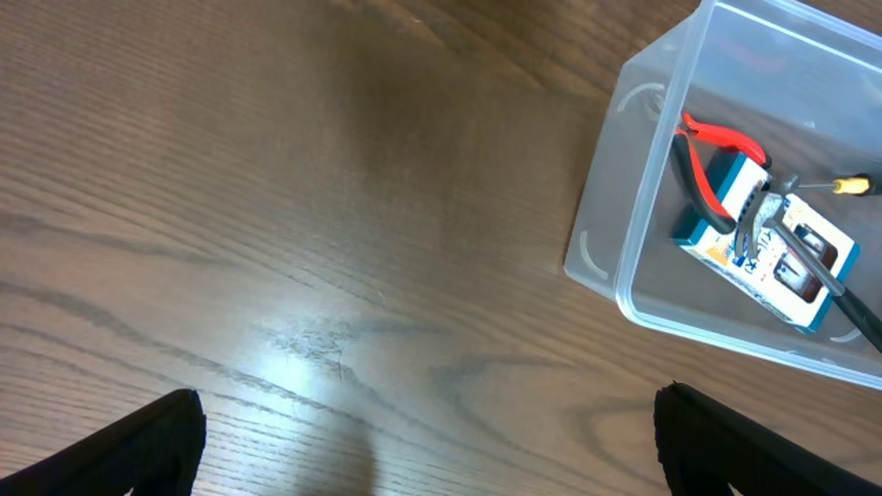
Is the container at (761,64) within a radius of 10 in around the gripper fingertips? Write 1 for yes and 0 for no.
0
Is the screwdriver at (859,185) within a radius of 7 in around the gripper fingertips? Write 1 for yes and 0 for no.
0
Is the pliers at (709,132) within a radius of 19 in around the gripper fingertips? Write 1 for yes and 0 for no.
1
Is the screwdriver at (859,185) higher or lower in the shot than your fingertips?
higher
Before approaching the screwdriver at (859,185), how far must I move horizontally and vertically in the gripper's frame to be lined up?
right 12.4 in, then down 1.3 in
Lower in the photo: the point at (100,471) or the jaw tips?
the point at (100,471)
